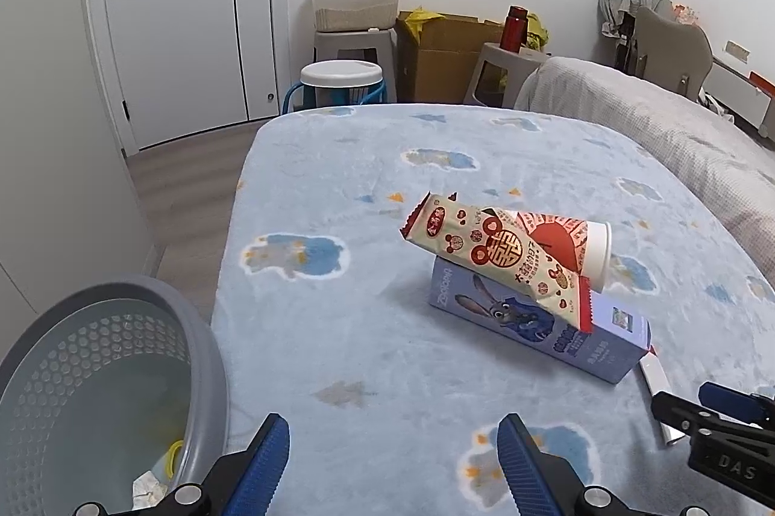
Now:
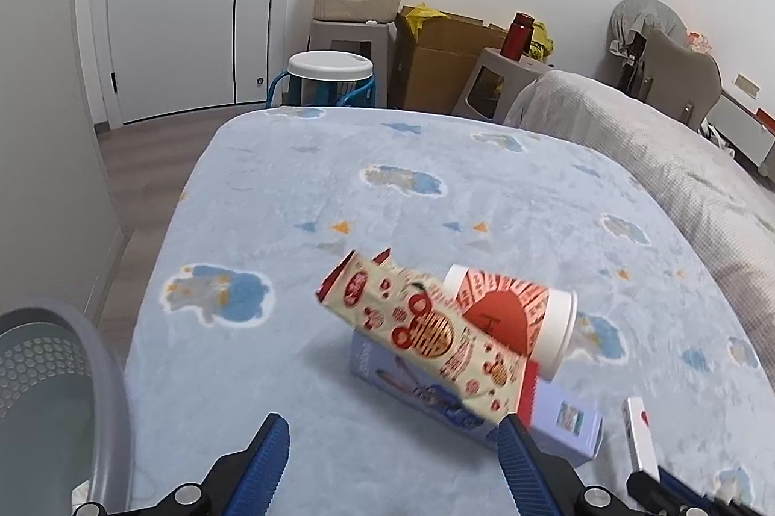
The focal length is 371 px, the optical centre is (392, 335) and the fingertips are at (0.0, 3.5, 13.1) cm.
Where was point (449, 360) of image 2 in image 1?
[521, 266]
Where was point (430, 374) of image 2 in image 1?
[506, 283]
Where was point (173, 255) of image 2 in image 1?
[244, 230]
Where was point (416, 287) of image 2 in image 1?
[487, 212]
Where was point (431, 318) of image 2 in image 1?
[503, 235]
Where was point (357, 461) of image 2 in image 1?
[447, 376]
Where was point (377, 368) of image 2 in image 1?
[456, 294]
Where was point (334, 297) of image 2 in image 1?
[418, 231]
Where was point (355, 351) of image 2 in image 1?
[435, 281]
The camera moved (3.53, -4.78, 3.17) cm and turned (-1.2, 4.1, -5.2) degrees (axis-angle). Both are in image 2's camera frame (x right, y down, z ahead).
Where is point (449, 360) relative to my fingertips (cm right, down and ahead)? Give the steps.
In image 1: (521, 266)
Lens distortion: small
With the camera's turn undone = (521, 266) rotated by (1.2, -4.1, 5.2) degrees = (498, 270)
Disparity in y = 270 - 360 = -90 px
Pixels from centre = 270 - 335 = -65 px
Depth = (focal length × move down - pixels from centre × move ahead) / disparity = (371 × (-4.78) - (-65) × 3.17) / (-90) = (-1773.38 - (-206.05)) / (-90) = -1567.33 / (-90) = 17.4 cm
Right of the camera = (x - centre x) × depth / focal length = (449 - 392) × 17.4 / 371 = 2.7 cm
Down from the camera = (y - centre y) × depth / focal length = (360 - 335) × 17.4 / 371 = 1.2 cm
Offset = (right, down, depth) - fingertips = (2.7, 1.2, 17.4) - (0.0, 3.5, 13.1) = (2.7, -2.3, 4.3) cm
Would closing now pinch that exact spot? no
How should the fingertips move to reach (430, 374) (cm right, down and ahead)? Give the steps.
In image 1: (506, 283)
Lens distortion: small
With the camera's turn undone = (506, 283) rotated by (1.2, -4.1, 5.2) degrees = (482, 285)
Disparity in y = 285 - 374 = -89 px
Pixels from centre = 285 - 335 = -50 px
Depth = (focal length × move down - pixels from centre × move ahead) / disparity = (371 × (-4.78) - (-50) × 3.17) / (-89) = (-1773.38 - (-158.5)) / (-89) = -1614.88 / (-89) = 18.1 cm
Right of the camera = (x - centre x) × depth / focal length = (430 - 392) × 18.1 / 371 = 1.9 cm
Down from the camera = (y - centre y) × depth / focal length = (374 - 335) × 18.1 / 371 = 1.9 cm
Offset = (right, down, depth) - fingertips = (1.9, 1.9, 18.1) - (0.0, 3.5, 13.1) = (1.9, -1.6, 5.0) cm
Would closing now pinch that exact spot? no
